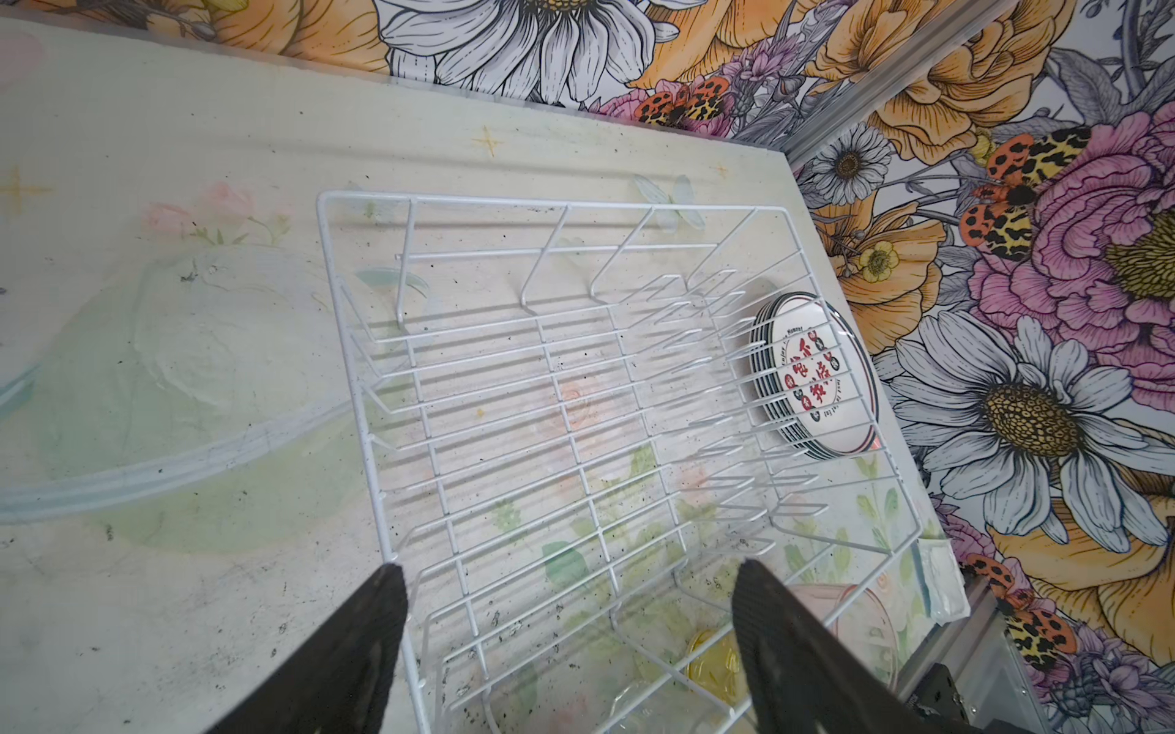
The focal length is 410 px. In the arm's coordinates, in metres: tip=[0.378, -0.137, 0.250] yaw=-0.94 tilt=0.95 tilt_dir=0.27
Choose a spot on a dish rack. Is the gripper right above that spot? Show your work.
Dish rack: at (581, 465)
Where the gripper would land: (417, 557)
Gap right in the image ≈ 0.129 m
Gap up in the image ≈ 0.067 m
Image right, in the arm's axes = (cos(yaw), sin(yaw)) = (cos(-0.94), sin(-0.94)) = (0.590, -0.808)
Image up, in the arm's axes = (-sin(yaw), cos(yaw)) = (0.808, 0.590)
Move = gap right × image right + gap up × image up = 0.129 × (0.590, -0.808) + 0.067 × (0.808, 0.590) = (0.130, -0.065) m
Goal = tip + move = (0.378, -0.137) + (0.130, -0.065) = (0.508, -0.202) m
Distance to move = √(0.130² + (-0.065)²) = 0.145 m
Lined up (within 0.02 m)? 0.145 ≥ 0.02, so no
